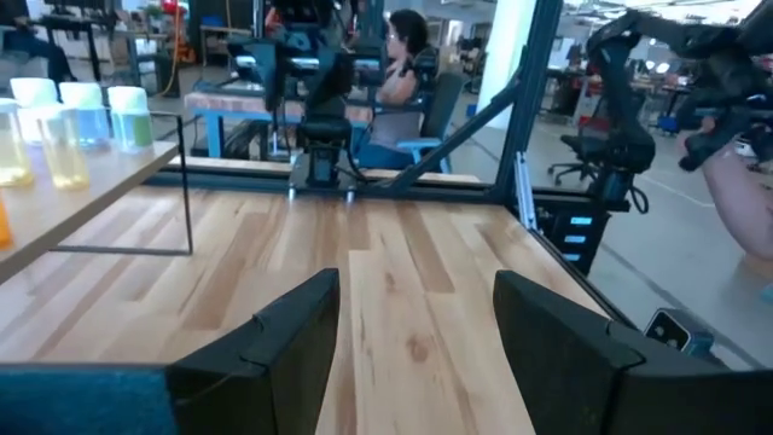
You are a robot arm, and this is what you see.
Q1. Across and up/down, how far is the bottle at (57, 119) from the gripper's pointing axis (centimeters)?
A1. 25.7 centimeters to the left / 2.8 centimeters up

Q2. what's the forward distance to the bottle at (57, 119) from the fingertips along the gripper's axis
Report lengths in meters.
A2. 0.199 meters

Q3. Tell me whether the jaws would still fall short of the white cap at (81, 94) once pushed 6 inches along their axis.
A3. Yes

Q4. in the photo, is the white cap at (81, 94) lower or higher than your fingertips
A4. Higher

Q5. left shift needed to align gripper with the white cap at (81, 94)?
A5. Yes

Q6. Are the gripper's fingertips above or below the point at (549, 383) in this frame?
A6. Above

